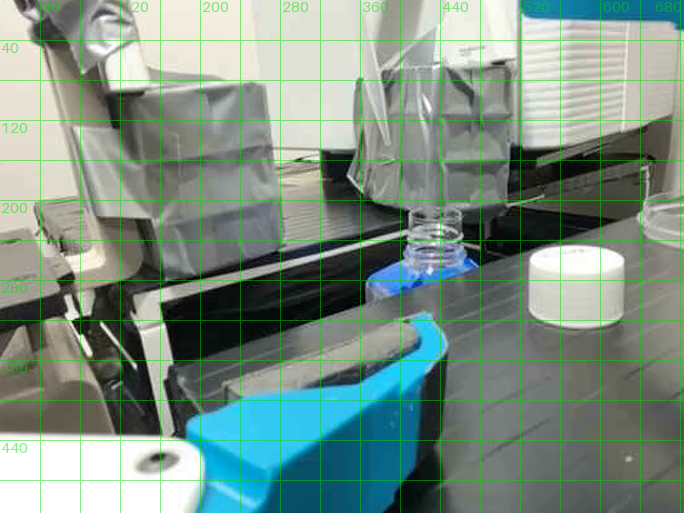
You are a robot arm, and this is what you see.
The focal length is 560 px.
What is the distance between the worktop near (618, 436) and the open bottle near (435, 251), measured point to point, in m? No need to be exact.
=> 0.19 meters
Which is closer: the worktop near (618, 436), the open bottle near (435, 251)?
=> the worktop
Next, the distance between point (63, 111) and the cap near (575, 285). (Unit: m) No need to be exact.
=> 0.29 meters
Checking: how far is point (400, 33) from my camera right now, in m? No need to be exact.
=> 0.52 meters
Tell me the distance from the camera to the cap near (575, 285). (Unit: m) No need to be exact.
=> 0.23 meters
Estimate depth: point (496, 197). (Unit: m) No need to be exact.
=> 0.46 meters
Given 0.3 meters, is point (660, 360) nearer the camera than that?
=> yes
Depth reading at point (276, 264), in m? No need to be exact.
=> 0.39 meters
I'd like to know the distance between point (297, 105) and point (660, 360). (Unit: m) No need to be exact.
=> 0.54 meters
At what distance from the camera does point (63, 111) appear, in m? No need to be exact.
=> 0.32 meters
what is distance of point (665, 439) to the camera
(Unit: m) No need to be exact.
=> 0.16 meters
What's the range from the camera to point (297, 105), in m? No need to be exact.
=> 0.67 meters
